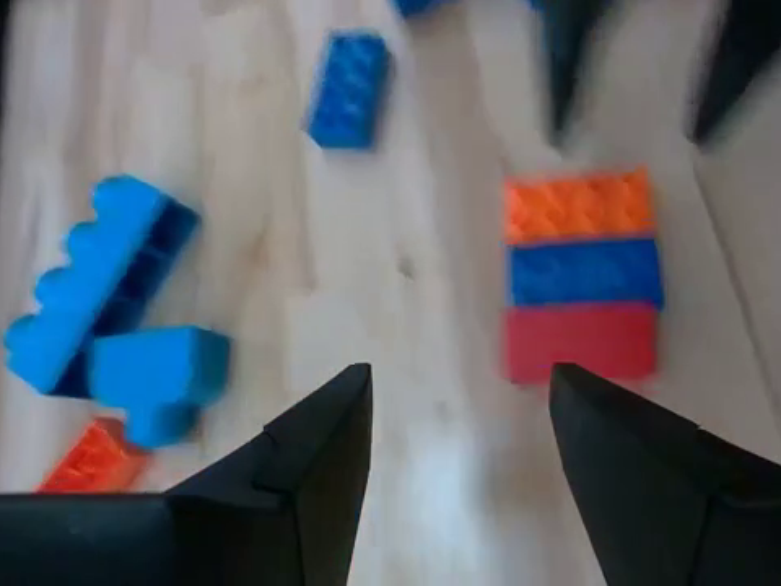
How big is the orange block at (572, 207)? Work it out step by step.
Real size ≈ 6.3 cm
Edges: (506, 213), (649, 202)
Apparent size = √((649 − 506)² + (213 − 202)²) = 143 px
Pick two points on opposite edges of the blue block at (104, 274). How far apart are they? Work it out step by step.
Real size ≈ 12.7 cm
Edges: (34, 387), (157, 190)
Apparent size = √((157 − 34)² + (387 − 190)²) = 232 px
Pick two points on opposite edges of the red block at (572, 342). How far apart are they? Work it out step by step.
Real size ≈ 5.9 cm
Edges: (505, 345), (654, 340)
Apparent size = √((654 − 505)² + (345 − 340)²) = 149 px
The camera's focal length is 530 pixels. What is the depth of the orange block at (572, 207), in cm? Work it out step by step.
Depth = focal length × real size ÷ apparent size = 530 × 6.3 ÷ 143 = 23.3 cm
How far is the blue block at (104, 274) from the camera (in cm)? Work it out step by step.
Depth = focal length × real size ÷ apparent size = 530 × 12.7 ÷ 232 = 29.0 cm
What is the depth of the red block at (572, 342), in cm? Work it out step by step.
Depth = focal length × real size ÷ apparent size = 530 × 5.9 ÷ 149 = 21.0 cm
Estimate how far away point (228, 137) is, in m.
0.333
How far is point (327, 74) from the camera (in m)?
0.298
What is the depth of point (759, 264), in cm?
23.1
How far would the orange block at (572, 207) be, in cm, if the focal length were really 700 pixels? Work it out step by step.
Depth = focal length × real size ÷ apparent size = 700 × 6.3 ÷ 143 = 30.8 cm
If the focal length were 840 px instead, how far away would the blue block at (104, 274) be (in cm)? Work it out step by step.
Depth = focal length × real size ÷ apparent size = 840 × 12.7 ÷ 232 = 46.0 cm
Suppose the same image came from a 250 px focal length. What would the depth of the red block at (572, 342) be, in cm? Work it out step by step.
Depth = focal length × real size ÷ apparent size = 250 × 5.9 ÷ 149 = 9.9 cm
